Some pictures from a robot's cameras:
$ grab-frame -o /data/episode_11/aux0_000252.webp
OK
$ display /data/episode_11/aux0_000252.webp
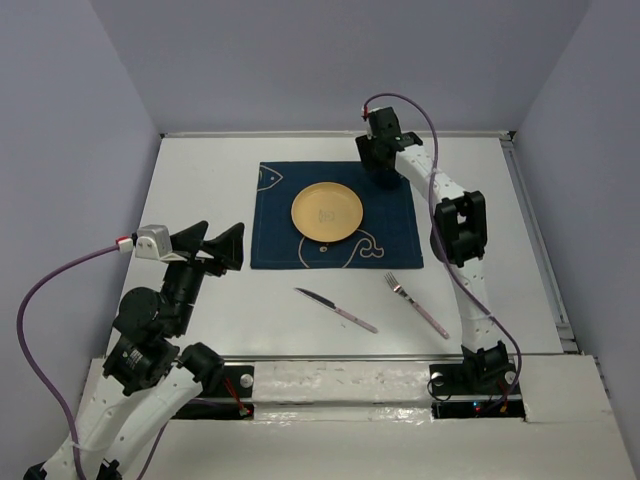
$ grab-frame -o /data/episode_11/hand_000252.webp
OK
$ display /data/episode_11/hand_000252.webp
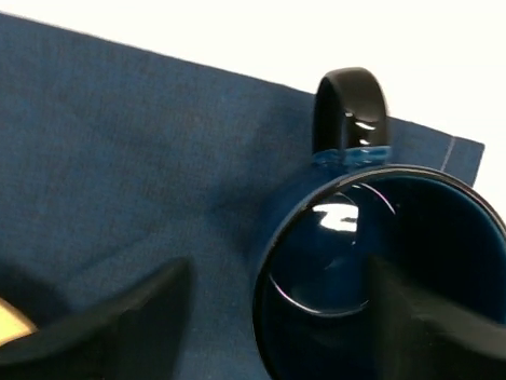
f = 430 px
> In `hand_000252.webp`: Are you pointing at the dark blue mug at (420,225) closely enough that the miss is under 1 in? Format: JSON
{"estimate": false}
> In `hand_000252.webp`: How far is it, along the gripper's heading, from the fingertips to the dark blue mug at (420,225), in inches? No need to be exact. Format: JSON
{"estimate_in": 1}
